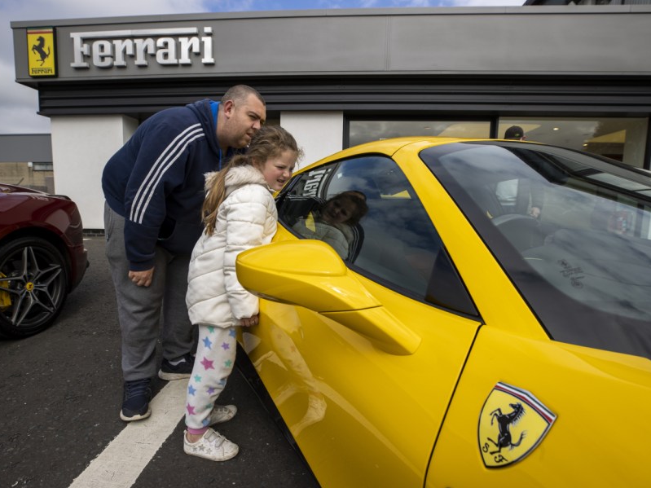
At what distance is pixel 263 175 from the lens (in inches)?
60.7

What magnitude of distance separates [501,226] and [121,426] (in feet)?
6.24

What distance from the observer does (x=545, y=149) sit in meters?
1.30

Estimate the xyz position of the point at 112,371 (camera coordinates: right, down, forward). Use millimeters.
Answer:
(-1312, 784, 2306)

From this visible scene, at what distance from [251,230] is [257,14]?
261 inches

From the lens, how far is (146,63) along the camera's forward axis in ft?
22.7

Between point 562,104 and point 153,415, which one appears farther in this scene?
point 562,104

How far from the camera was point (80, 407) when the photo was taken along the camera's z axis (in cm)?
193

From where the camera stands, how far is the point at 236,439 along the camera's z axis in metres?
1.71

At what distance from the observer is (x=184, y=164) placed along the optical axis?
171 centimetres

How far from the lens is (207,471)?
4.99 ft

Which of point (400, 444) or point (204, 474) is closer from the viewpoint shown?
point (400, 444)

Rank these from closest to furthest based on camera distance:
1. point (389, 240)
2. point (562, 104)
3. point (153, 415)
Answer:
1. point (389, 240)
2. point (153, 415)
3. point (562, 104)

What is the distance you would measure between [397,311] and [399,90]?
6555mm

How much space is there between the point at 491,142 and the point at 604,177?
0.34 meters

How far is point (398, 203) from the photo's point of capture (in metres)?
1.15

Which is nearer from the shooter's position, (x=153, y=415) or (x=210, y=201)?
(x=210, y=201)

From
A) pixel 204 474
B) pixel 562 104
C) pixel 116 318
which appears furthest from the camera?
pixel 562 104

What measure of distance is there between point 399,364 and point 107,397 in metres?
1.90

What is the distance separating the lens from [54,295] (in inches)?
116

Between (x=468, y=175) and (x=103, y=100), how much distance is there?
8.25 metres

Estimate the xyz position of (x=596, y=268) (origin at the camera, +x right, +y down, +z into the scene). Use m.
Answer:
(0.57, 0.05, 0.80)

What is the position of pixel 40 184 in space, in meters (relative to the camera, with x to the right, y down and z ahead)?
(-28.86, -6.02, 37.78)
